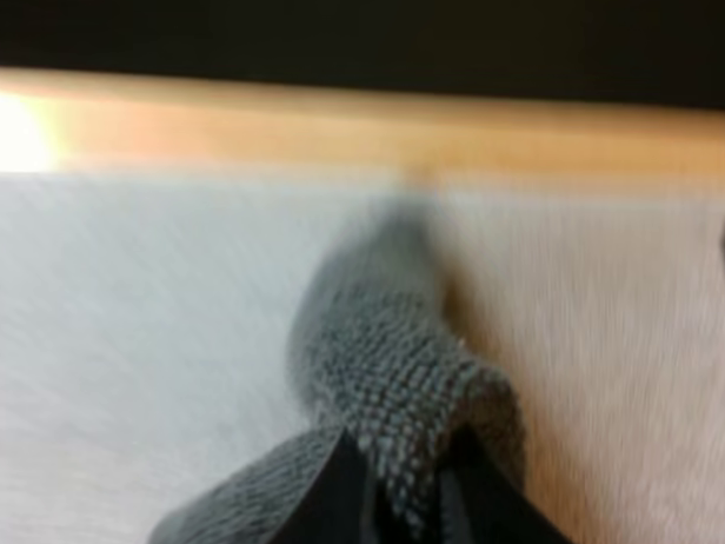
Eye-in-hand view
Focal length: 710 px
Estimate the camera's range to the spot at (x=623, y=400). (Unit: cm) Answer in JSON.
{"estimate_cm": 33.8}
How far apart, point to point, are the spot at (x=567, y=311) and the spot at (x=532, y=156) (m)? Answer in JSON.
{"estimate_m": 0.093}
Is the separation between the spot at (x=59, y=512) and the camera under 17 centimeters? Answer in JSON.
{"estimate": false}
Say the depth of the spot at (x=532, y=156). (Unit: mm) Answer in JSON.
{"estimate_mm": 396}
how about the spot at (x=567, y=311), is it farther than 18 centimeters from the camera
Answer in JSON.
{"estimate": true}
